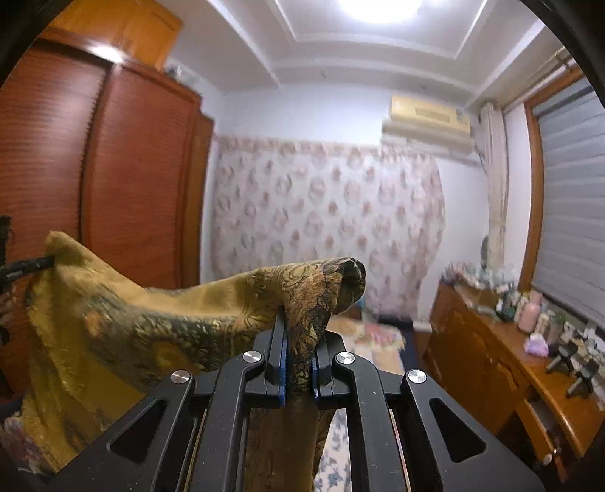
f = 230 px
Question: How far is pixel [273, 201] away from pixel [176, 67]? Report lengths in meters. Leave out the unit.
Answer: 1.46

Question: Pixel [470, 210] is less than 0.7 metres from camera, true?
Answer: no

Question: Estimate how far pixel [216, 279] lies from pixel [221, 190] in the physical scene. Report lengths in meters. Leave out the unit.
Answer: 0.94

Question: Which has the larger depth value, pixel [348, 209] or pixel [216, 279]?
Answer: pixel [216, 279]

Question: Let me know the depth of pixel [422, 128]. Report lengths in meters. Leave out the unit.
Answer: 1.54

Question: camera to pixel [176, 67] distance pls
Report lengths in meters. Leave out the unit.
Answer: 0.92

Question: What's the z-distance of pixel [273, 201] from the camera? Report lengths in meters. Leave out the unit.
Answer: 2.14

